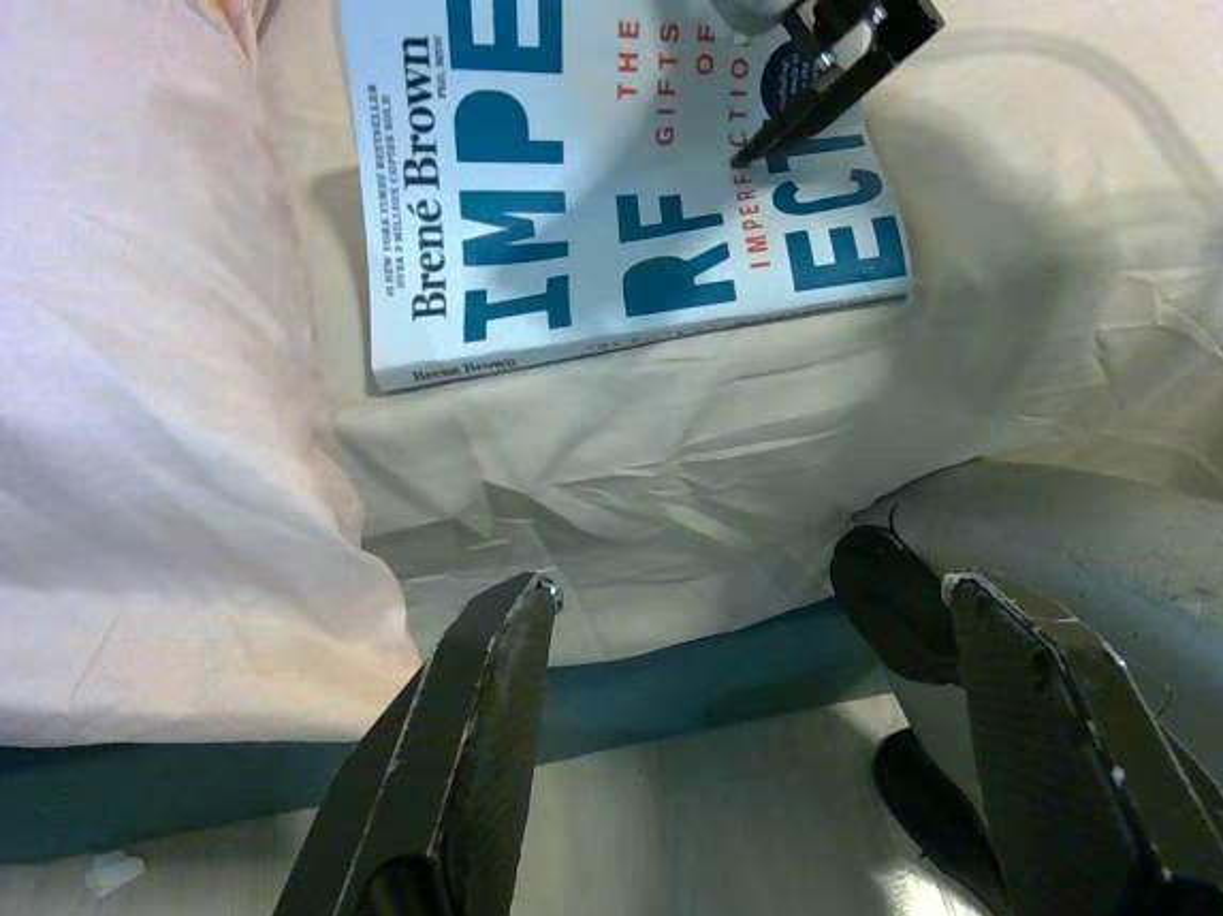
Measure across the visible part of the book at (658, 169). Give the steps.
Actual span: about 18.5 cm
Opposite edges: (363, 196), (871, 151)
Apparent span = sqrt((871 - 363)^2 + (196 - 151)^2) = 510 px
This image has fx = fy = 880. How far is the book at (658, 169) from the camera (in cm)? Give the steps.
Distance from the camera = focal length * actual span / apparent span = 880 * 18.5 / 510 = 31.9 cm
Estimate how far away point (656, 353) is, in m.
0.316
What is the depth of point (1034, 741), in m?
0.087
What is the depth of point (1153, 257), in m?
0.335
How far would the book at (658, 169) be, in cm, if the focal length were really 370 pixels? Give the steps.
Distance from the camera = focal length * actual span / apparent span = 370 * 18.5 / 510 = 13.4 cm
